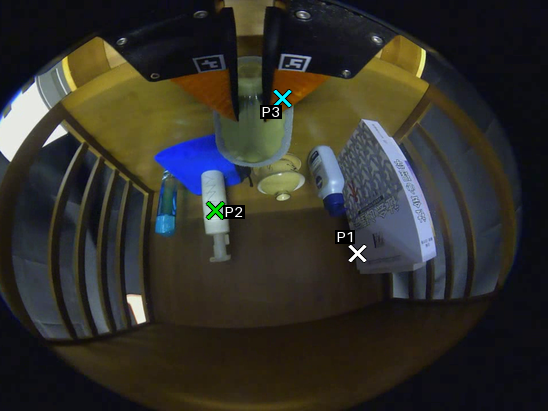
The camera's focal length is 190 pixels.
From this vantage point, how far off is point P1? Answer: 0.311 metres
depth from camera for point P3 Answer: 0.102 metres
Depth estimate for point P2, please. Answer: 0.295 metres
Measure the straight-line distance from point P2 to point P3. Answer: 0.236 metres
